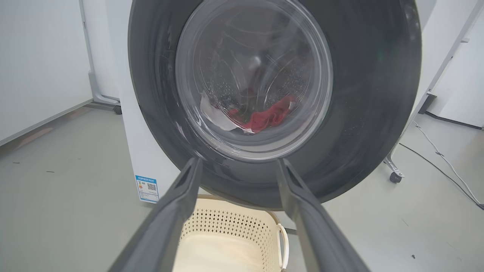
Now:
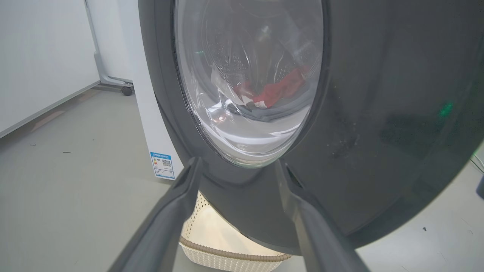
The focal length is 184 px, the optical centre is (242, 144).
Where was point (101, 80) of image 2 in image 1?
[94, 98]
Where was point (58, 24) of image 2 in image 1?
[56, 44]
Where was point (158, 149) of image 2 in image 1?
[143, 172]
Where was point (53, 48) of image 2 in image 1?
[48, 66]
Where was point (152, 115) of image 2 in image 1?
[140, 138]
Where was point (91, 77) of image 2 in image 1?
[83, 95]
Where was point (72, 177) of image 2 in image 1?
[53, 198]
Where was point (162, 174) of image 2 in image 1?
[147, 198]
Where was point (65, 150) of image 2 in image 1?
[49, 169]
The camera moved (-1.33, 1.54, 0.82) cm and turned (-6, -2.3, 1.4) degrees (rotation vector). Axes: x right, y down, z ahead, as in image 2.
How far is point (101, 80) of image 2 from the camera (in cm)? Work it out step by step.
Match in image 1: (94, 98)
Lens distortion: too large to triangulate
Estimated depth ≈ 100.3 cm
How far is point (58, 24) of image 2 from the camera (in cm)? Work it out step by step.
Match in image 1: (56, 44)
Lens distortion: too large to triangulate
Estimated depth ≈ 70.5 cm
